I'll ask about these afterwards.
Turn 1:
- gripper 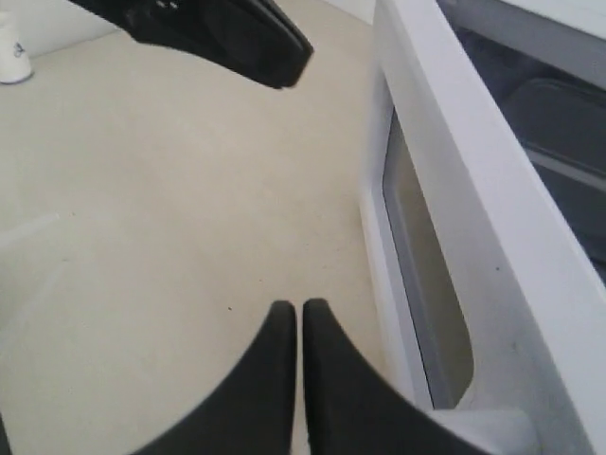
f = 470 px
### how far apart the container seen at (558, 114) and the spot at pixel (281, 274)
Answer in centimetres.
30.3

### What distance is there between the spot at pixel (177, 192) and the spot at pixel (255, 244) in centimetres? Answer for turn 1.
12.8

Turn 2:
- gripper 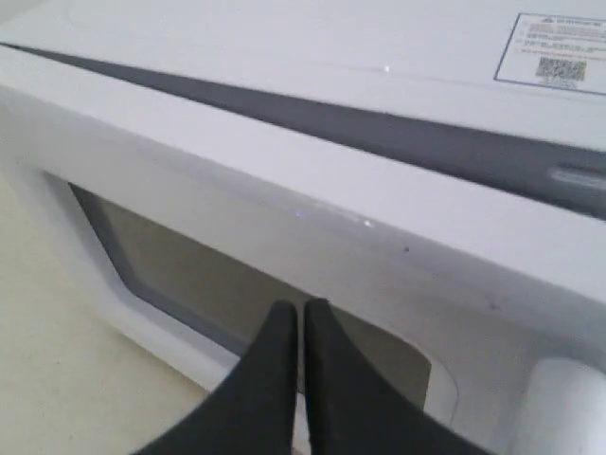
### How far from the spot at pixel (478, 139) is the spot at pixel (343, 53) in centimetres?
8.0

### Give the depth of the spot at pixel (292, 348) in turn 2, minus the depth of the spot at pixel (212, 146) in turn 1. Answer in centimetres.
-53.0

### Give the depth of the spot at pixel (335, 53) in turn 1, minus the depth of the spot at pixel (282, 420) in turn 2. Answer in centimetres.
73.3

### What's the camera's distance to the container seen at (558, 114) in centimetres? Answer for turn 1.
43.7

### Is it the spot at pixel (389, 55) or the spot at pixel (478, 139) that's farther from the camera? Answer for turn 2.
spot at pixel (389, 55)

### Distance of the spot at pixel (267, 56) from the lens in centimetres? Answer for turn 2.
21.4

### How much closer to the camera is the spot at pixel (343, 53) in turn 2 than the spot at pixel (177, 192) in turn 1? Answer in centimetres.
35.1

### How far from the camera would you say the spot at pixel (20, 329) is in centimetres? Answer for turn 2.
43.7

